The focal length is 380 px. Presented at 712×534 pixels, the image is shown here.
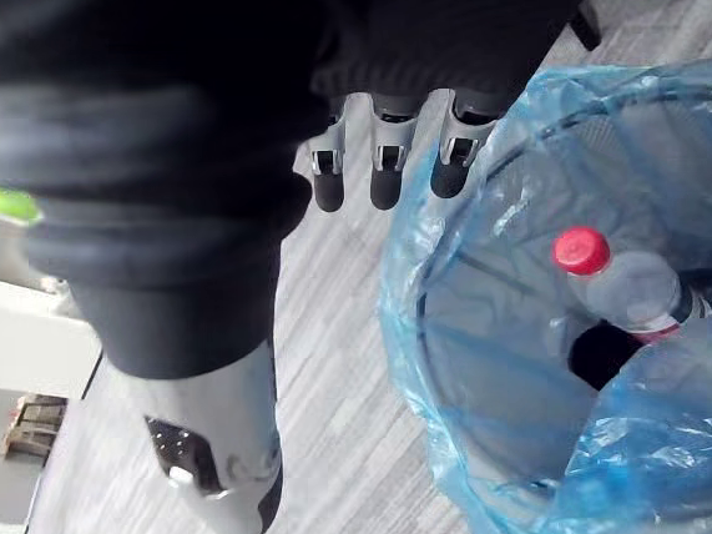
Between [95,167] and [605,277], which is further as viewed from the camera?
[605,277]

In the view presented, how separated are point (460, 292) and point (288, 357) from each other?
0.71 metres

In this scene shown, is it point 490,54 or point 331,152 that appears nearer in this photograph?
point 490,54

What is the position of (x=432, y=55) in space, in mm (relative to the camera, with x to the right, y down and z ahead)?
(13, -37, 68)

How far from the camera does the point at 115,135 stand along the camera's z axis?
0.129 feet

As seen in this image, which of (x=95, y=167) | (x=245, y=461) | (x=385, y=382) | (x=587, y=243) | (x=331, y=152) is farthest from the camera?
(x=385, y=382)

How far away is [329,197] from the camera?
17.3 centimetres

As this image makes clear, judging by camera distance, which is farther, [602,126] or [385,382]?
[385,382]

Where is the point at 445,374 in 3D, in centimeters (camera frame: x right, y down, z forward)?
(5.8, 6.9, 24.5)

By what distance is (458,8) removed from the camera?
5.8cm

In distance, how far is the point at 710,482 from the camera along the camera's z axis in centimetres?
13.3

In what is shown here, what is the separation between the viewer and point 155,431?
60mm

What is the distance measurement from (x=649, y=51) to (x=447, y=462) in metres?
0.56

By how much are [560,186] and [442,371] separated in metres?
0.15

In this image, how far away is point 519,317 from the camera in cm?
30.6

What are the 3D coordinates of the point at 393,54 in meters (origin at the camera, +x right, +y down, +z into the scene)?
(0.006, -0.036, 0.064)

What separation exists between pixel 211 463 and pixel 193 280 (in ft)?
0.12

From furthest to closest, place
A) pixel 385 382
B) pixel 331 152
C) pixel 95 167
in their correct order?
pixel 385 382
pixel 331 152
pixel 95 167

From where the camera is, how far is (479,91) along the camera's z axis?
8.8 cm

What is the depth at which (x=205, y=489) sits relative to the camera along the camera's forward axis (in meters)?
0.07

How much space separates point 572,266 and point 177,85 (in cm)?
24.8

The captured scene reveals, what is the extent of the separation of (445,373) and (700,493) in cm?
12.9

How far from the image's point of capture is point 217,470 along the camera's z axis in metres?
0.06
